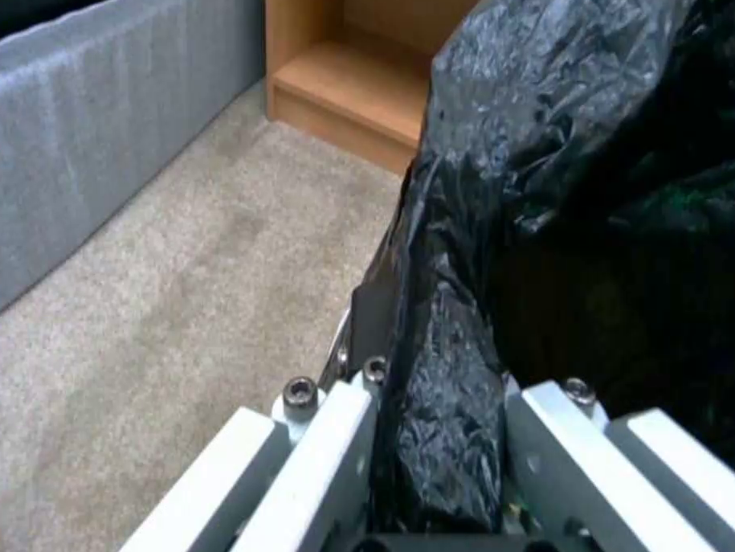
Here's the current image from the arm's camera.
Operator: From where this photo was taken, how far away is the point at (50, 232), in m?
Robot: 0.45 m
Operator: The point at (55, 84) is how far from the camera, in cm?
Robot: 41 cm
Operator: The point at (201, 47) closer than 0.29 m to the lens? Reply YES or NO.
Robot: NO
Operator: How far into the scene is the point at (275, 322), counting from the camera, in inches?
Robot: 19 in
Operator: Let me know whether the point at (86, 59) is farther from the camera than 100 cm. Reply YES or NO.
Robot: NO
